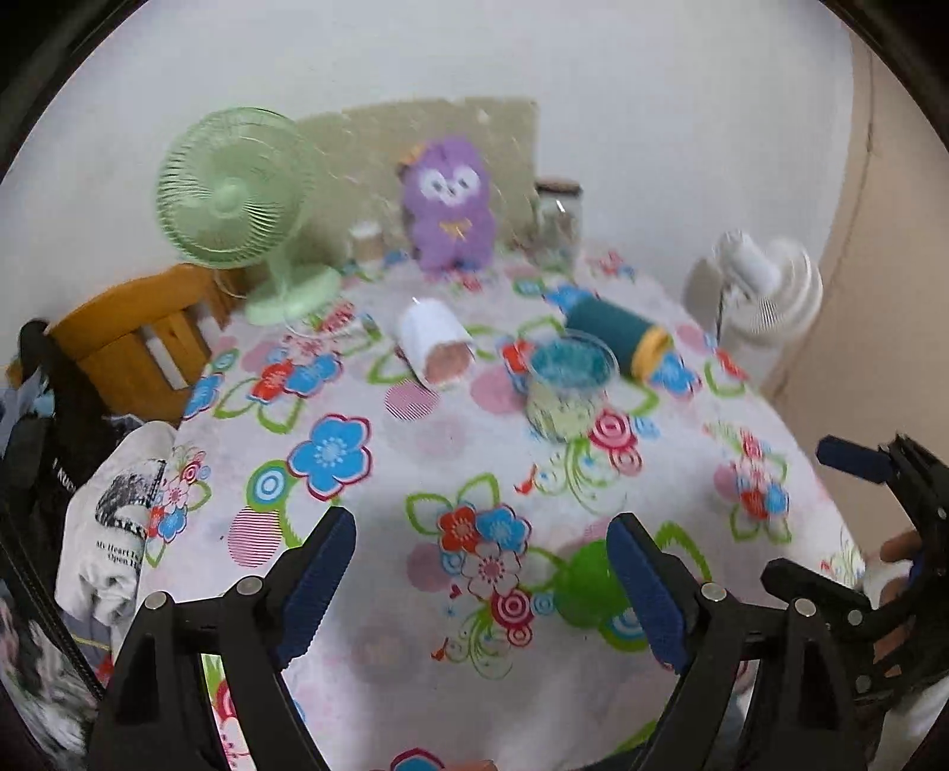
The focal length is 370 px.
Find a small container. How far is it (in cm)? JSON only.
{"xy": [571, 368], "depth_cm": 32.5}
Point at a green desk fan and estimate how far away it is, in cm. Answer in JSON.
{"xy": [235, 183], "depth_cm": 28.5}
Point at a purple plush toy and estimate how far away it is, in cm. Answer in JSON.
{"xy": [446, 194], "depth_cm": 48.2}
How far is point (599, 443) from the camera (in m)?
0.320
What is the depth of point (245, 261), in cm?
38.1
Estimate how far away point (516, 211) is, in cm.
60.4
